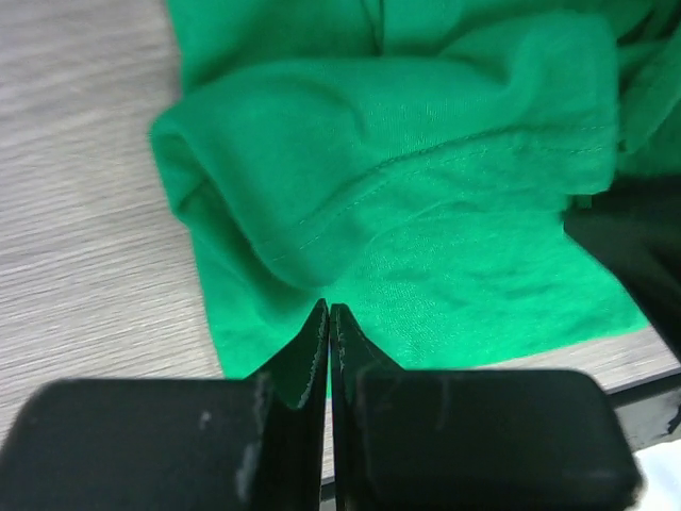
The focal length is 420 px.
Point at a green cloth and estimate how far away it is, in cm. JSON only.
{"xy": [381, 157], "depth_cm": 13.2}
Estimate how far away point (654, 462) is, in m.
0.453
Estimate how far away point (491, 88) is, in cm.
12.5
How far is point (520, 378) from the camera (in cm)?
3.4
